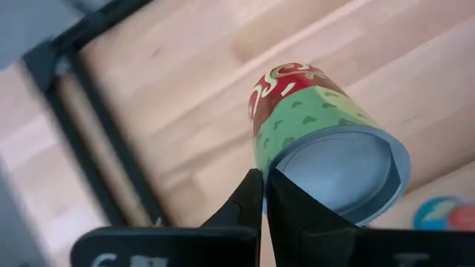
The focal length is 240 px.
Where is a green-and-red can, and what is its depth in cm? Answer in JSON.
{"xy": [332, 145], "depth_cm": 12.4}
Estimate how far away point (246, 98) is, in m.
0.323
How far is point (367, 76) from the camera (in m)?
0.308
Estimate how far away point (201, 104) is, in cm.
33.0
